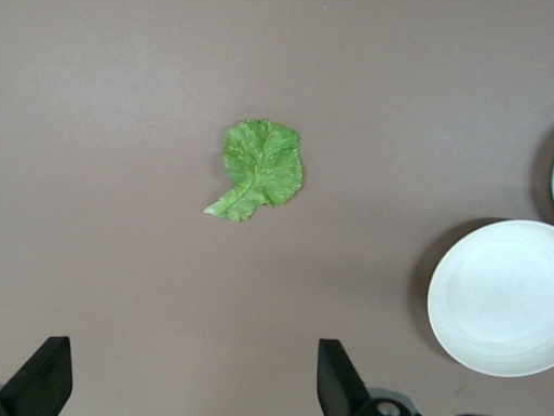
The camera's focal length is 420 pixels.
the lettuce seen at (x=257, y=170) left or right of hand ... right
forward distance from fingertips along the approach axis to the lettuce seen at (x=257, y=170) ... 43.9 cm
